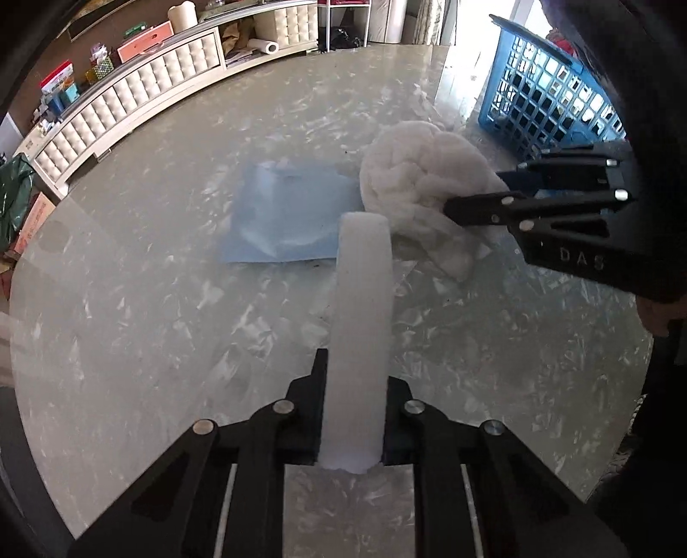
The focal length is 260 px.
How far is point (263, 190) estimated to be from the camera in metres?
0.155

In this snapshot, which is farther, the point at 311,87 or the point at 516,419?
the point at 311,87

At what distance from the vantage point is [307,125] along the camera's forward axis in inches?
7.29

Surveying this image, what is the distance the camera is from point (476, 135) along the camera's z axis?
19.8cm

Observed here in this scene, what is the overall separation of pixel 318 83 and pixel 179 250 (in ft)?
0.733

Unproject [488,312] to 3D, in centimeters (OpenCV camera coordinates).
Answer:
(8.1, 1.4, 13.5)

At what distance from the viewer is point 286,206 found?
152mm

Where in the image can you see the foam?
(363, 326)

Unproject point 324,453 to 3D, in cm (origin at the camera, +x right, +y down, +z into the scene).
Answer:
(-0.6, 4.4, 5.9)

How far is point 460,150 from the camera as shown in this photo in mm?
130

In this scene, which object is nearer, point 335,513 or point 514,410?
point 335,513

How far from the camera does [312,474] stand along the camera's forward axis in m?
0.102

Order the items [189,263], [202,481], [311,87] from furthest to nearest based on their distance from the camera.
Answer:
1. [311,87]
2. [189,263]
3. [202,481]

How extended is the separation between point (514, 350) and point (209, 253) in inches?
7.38

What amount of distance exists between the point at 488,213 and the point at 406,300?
6.3cm

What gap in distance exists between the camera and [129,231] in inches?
5.64

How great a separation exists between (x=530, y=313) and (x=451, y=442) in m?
0.120

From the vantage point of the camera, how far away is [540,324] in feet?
0.439
